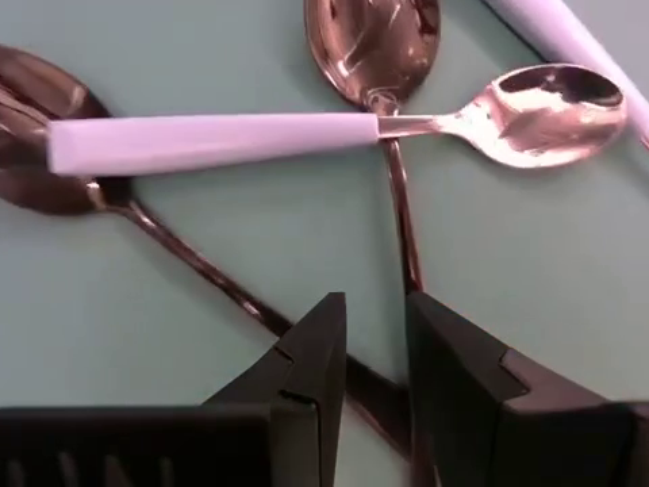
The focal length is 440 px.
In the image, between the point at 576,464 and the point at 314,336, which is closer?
the point at 576,464

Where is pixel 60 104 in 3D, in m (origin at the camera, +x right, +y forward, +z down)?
(-0.075, 0.127, -0.039)

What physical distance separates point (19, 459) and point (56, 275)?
11.0 centimetres

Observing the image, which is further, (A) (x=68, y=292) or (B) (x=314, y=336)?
(A) (x=68, y=292)

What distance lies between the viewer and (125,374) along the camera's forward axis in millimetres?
128

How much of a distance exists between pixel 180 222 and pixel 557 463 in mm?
112

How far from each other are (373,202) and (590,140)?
2.58 inches

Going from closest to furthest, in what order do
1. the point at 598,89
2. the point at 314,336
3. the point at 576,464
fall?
the point at 576,464 → the point at 314,336 → the point at 598,89

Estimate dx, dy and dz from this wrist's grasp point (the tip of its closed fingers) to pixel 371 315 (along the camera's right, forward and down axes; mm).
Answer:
(-2, 18, 3)

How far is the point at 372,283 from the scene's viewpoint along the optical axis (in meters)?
0.13

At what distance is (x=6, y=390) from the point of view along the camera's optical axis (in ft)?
0.42

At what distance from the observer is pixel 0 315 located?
0.13m

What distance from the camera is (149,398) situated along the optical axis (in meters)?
0.13

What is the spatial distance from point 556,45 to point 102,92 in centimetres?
13.7

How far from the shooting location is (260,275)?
0.13 meters

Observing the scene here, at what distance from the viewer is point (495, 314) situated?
12.5 centimetres

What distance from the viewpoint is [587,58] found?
0.409ft

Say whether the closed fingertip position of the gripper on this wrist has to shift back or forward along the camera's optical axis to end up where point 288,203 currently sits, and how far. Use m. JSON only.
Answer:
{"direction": "forward", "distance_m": 0.021}

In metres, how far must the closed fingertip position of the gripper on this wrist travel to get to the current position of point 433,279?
0.03

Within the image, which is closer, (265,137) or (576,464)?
(576,464)

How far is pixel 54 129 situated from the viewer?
0.12 metres

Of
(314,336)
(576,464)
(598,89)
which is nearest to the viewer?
(576,464)

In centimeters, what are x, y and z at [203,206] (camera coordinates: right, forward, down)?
(-3.5, 13.1, -1.1)

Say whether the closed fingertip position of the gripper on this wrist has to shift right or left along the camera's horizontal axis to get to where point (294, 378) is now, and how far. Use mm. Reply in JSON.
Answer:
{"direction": "left", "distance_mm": 20}

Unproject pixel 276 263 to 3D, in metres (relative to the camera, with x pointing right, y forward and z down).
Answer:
(-0.014, 0.129, 0.006)

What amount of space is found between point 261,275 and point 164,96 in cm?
6.2

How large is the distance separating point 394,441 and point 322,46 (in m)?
0.12
